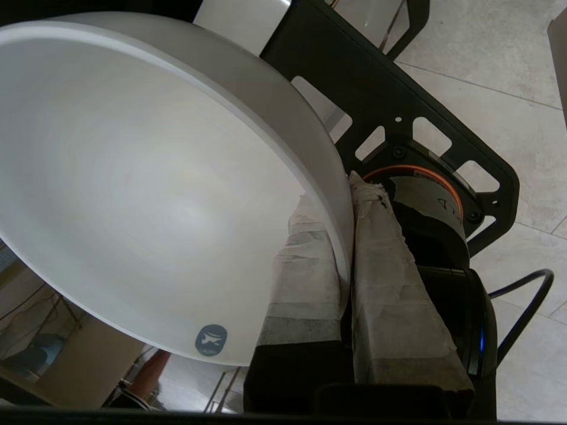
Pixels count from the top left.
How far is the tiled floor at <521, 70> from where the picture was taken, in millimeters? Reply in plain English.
The estimated depth of the tiled floor at <521, 70> from the camera is 753 mm.
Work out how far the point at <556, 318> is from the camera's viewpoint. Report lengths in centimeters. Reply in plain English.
Seen from the camera, the point at <556, 318> lies at a depth of 113.7 cm.
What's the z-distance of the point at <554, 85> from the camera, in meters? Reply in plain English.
Relative to the camera, the point at <554, 85> sits at a depth of 0.743 m.
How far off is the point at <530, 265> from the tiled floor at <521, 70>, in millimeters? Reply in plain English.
The Euclidean distance from the tiled floor at <521, 70> to the point at <530, 265> measures 589 mm.
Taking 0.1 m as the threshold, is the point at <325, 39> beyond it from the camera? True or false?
True
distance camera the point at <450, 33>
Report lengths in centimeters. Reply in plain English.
The point at <450, 33> appears at a camera distance of 76.7 cm.
